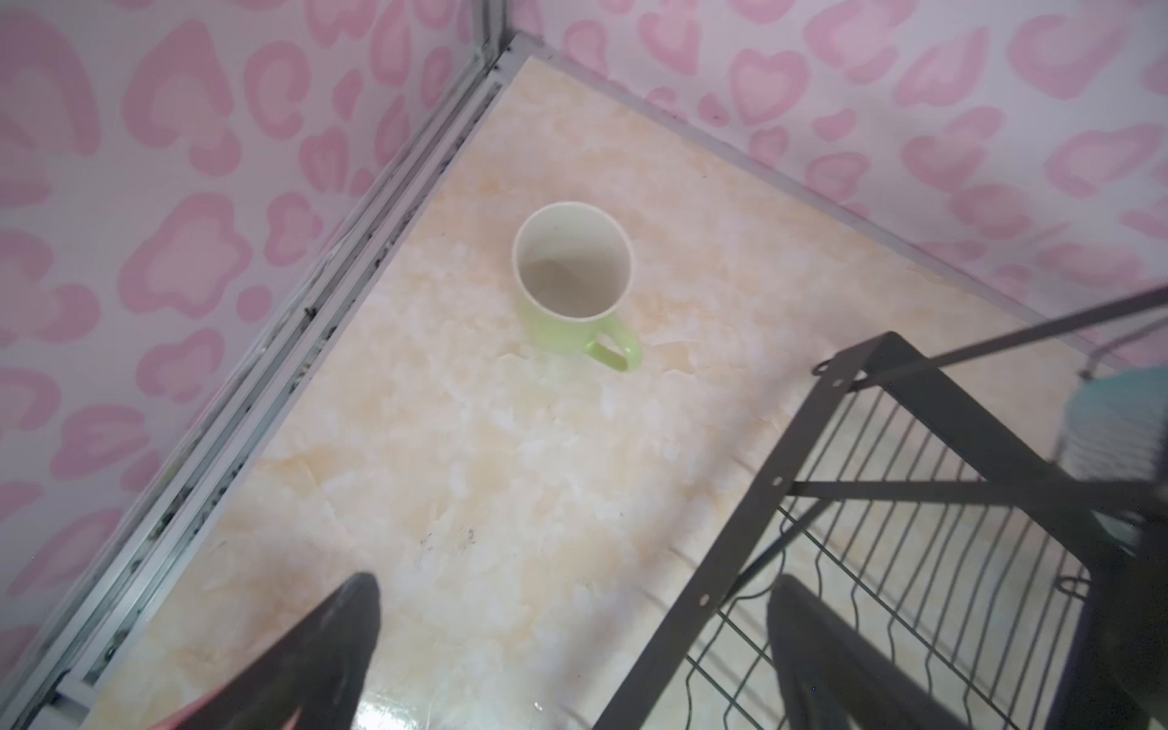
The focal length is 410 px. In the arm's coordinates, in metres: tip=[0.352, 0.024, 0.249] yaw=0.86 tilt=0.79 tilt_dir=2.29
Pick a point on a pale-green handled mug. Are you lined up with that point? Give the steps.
Pale-green handled mug: at (573, 249)
Where the gripper would land if lowered straight down: (520, 535)
Error right in the image: about 0.033 m
Error up in the image: about 0.200 m
Image right, in the arm's axes = (cos(yaw), sin(yaw)) = (cos(0.86), sin(0.86)) = (0.652, 0.758)
Image up, in the arm's axes = (-sin(yaw), cos(yaw)) = (-0.758, 0.652)
Move = error right * image right + error up * image up = 0.033 * (0.652, 0.758) + 0.200 * (-0.758, 0.652) = (-0.130, 0.155) m
New position = tip + move = (0.352, 0.024) + (-0.130, 0.155) = (0.222, 0.179) m
Distance to move = sqrt((-0.130)^2 + 0.155^2) = 0.202 m
Lined up (within 0.02 m)? 0.202 >= 0.02, so no
